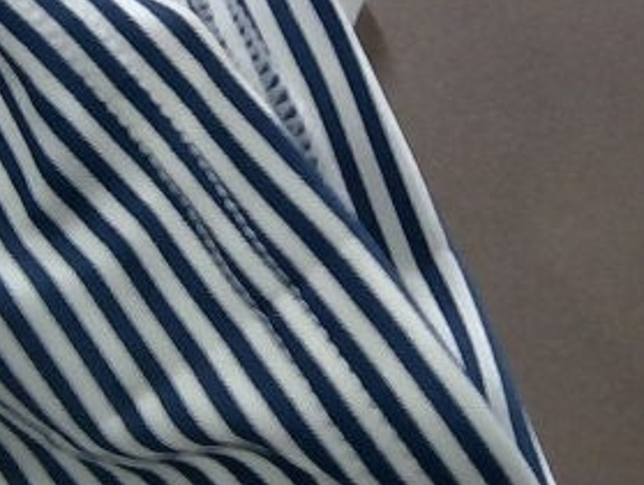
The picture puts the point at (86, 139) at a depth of 6.5 inches.
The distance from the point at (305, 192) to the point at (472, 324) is 1.3 inches.
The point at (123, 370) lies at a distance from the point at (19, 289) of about 0.8 inches.
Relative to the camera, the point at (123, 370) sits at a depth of 6.1 inches.
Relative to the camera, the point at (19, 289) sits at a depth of 6.2 inches.
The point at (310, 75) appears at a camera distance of 6.8 inches.
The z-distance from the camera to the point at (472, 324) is 6.6 inches.
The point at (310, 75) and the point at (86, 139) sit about 1.5 inches from each other.
